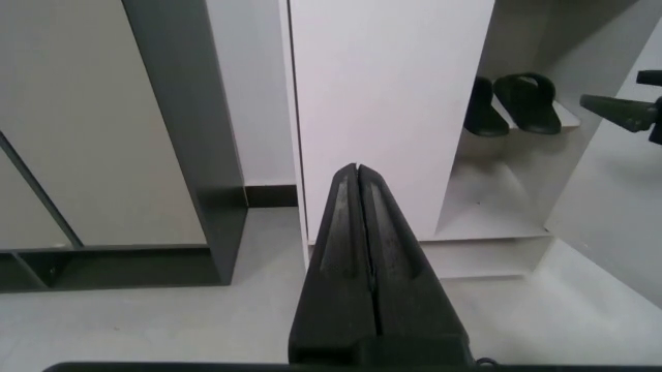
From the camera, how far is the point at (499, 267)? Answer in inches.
26 in
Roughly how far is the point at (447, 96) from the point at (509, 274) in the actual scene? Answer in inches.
16 in
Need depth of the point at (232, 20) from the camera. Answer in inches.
23 in
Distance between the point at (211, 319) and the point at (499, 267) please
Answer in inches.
22 in
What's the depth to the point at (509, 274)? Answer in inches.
26 in
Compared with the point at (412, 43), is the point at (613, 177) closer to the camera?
no
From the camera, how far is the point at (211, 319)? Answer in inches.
24 in
